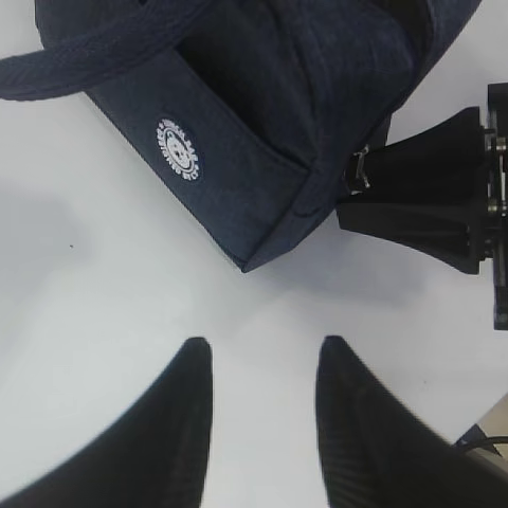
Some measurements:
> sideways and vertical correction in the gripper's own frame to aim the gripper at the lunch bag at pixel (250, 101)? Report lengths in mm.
Left 6 mm and up 53 mm
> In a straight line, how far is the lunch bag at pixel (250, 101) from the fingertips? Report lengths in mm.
Roughly 114 mm
